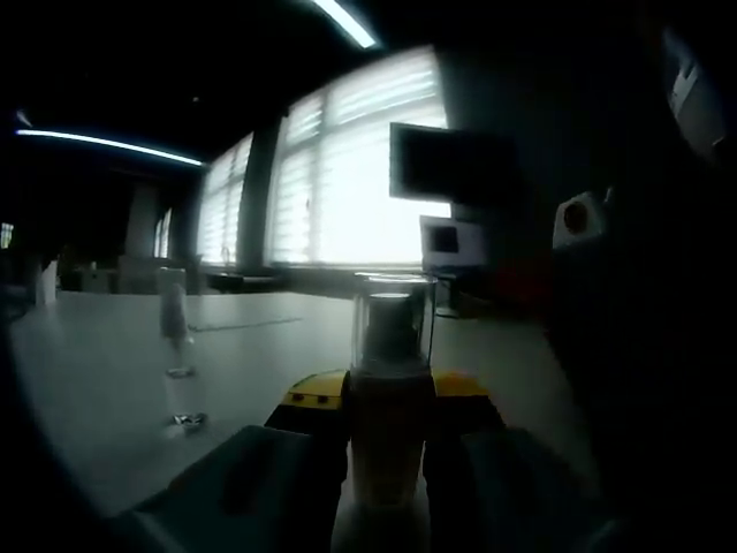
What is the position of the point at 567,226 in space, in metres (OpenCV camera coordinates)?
(0.176, -0.036, 0.168)

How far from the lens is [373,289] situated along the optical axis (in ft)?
0.303

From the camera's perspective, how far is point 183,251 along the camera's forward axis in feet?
11.133

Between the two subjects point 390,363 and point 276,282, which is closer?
point 390,363

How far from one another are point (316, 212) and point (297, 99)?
142.6cm

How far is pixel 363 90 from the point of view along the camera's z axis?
1.606 m

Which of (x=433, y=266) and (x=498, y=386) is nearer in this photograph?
(x=498, y=386)

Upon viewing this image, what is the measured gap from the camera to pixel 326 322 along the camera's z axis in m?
0.591

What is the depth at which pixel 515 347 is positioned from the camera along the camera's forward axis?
1.102ft

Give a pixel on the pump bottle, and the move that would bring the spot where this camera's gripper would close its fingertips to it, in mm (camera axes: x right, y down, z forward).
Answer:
(389, 391), offset (8, 0, -37)

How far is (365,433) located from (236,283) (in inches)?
76.55

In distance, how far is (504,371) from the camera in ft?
0.811

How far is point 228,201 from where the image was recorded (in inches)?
101.26

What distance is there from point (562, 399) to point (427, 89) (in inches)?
71.35

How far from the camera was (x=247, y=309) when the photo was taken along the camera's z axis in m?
0.701

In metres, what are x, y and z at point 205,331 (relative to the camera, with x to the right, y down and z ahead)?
(-0.347, 0.134, 0.390)

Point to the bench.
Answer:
(104,380)

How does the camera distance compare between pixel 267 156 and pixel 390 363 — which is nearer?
pixel 390 363

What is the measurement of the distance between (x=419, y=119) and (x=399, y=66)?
0.642m
